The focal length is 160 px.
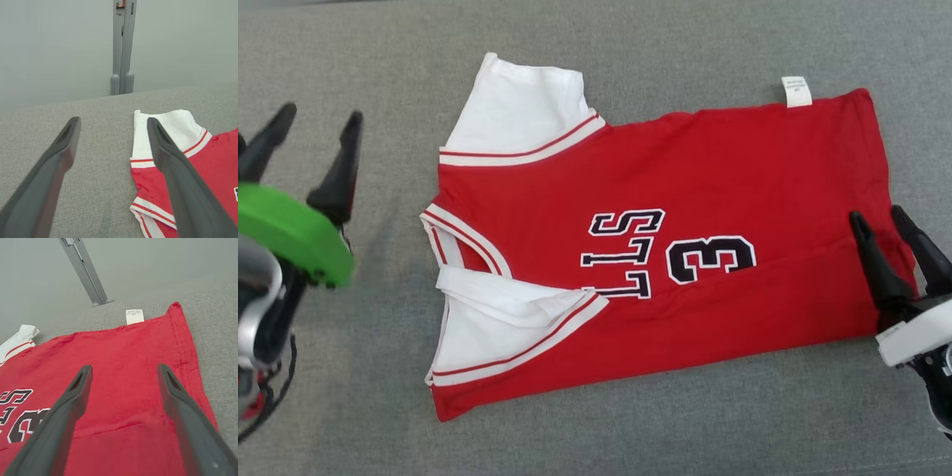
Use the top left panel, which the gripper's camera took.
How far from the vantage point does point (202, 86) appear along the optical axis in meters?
0.452

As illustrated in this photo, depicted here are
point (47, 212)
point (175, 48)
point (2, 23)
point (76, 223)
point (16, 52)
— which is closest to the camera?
point (47, 212)

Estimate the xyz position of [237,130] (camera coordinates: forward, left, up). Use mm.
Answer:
(311, -222, -21)

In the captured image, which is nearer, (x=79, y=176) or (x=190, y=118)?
(x=79, y=176)

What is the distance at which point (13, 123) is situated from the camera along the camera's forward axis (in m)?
0.332

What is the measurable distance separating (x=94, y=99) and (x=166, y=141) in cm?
32.3

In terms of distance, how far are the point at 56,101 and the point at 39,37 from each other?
0.925 feet

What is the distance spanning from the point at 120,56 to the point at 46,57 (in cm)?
28.1

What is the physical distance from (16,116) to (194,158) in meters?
0.366

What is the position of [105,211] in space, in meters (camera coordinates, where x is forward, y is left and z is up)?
(0.224, 0.018, -0.127)

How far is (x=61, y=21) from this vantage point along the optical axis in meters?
0.486

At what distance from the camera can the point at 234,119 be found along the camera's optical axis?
35.0 centimetres

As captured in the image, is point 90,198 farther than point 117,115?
No

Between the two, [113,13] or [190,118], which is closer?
[190,118]

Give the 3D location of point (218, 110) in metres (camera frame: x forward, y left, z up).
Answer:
(0.369, -0.221, 0.019)

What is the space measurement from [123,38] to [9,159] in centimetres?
53.0

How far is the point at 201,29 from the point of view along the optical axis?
2.109ft

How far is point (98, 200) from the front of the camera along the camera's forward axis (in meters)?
0.232

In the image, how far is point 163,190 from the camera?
241mm

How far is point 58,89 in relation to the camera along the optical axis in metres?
0.668

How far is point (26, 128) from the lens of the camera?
318 millimetres

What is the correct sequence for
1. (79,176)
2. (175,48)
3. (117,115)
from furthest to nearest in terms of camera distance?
(175,48)
(117,115)
(79,176)
